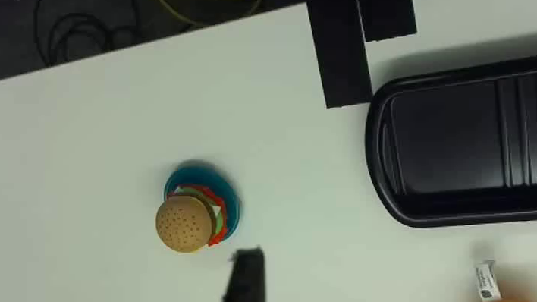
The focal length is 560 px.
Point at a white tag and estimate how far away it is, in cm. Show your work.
Position in the image: (490, 294)
Edges: (482, 262), (491, 301)
Apparent size = sqrt((491 - 482)^2 + (301 - 262)^2) = 40 px
Physical size ≈ 4.0 cm
Depth = focal length * physical size / apparent size = 560 * 4.0 / 40 = 56.0 cm
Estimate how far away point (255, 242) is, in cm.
67.9
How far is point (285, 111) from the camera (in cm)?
60.1
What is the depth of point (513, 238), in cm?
57.3
